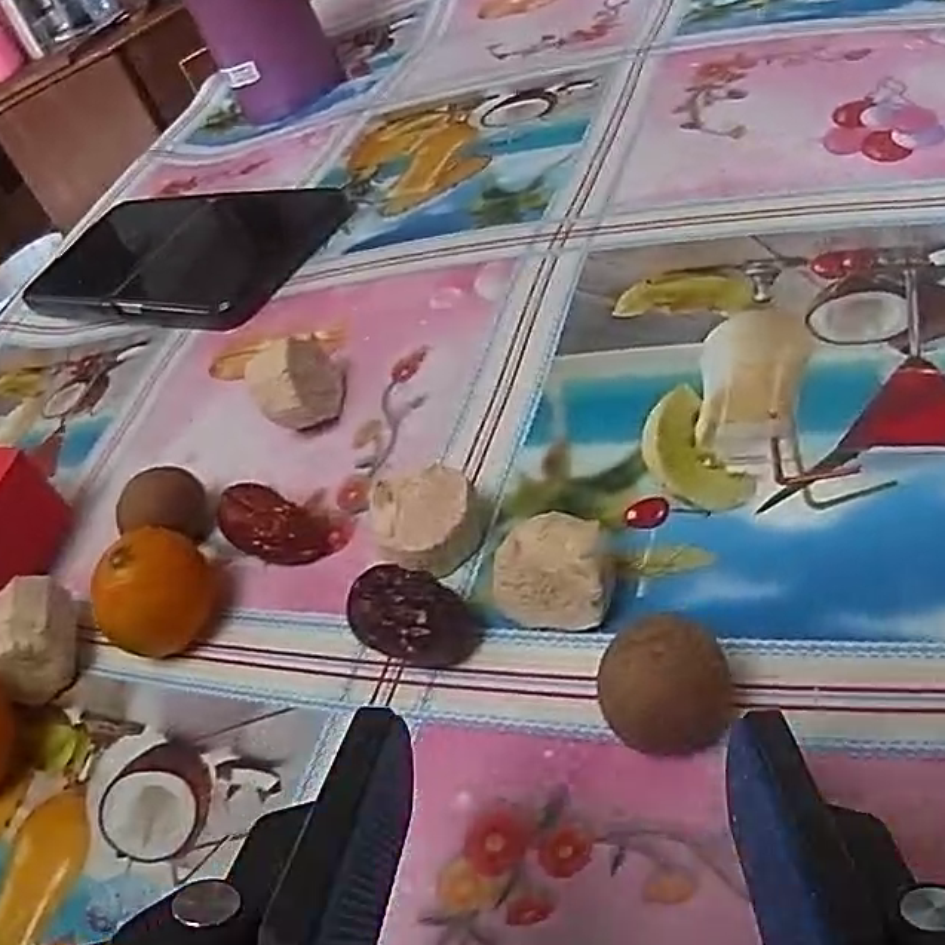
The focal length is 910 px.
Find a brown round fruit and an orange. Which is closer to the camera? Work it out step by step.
Brown round fruit: at (668, 696), depth ≈ 14.3 cm
Orange: at (157, 588), depth ≈ 19.4 cm
Compare the depths: 14.3 < 19.4
Answer: brown round fruit
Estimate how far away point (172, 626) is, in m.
0.196
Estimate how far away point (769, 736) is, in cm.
11.0
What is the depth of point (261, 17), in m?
0.425
